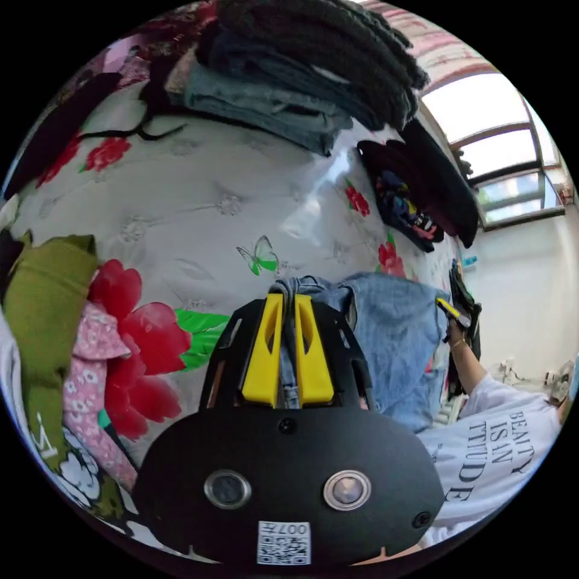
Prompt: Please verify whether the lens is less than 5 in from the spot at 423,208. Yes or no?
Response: No

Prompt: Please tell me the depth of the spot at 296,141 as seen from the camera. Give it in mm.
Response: 236 mm

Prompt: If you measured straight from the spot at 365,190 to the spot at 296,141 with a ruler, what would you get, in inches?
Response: 8.1 in

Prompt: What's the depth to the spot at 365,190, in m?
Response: 0.345 m

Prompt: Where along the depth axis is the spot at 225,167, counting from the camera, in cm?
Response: 17.8 cm

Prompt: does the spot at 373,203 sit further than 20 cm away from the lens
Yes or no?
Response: Yes

